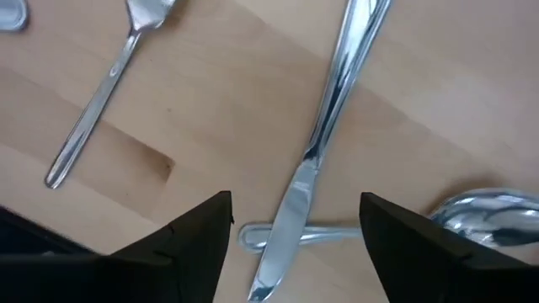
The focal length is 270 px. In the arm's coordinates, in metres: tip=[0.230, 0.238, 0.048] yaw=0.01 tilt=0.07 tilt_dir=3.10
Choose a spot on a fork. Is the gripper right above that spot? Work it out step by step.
Fork: pixel (97, 100)
Going straight down, the gripper lands at: (295, 155)
Gap right in the image ≈ -0.112 m
Gap up in the image ≈ 0.030 m
Image right, in the arm's axes = (cos(yaw), sin(yaw)) = (cos(0.01), sin(0.01)) = (1.000, 0.010)
Image up, in the arm's axes = (-sin(yaw), cos(yaw)) = (-0.010, 1.000)
Move = gap right × image right + gap up × image up = -0.112 × (1.000, 0.010) + 0.030 × (-0.010, 1.000) = (-0.112, 0.029) m
New position = tip + move = (0.230, 0.238) + (-0.112, 0.029) = (0.118, 0.267) m
Length of the move = √((-0.112)² + 0.029²) = 0.116 m
Lined up (within 0.02 m)? 0.116 ≥ 0.02, so no
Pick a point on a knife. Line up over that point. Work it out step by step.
Knife: pixel (325, 127)
Going straight down, the gripper lands at: (295, 155)
Gap right in the image ≈ 0.016 m
Gap up in the image ≈ 0.017 m
Image right, in the arm's axes = (cos(yaw), sin(yaw)) = (cos(0.01), sin(0.01)) = (1.000, 0.010)
Image up, in the arm's axes = (-sin(yaw), cos(yaw)) = (-0.010, 1.000)
Move = gap right × image right + gap up × image up = 0.016 × (1.000, 0.010) + 0.017 × (-0.010, 1.000) = (0.016, 0.017) m
New position = tip + move = (0.230, 0.238) + (0.016, 0.017) = (0.246, 0.255) m
Length of the move = √(0.016² + 0.017²) = 0.023 m
Lined up before the move (within 0.02 m)? 0.023 ≥ 0.02, so no
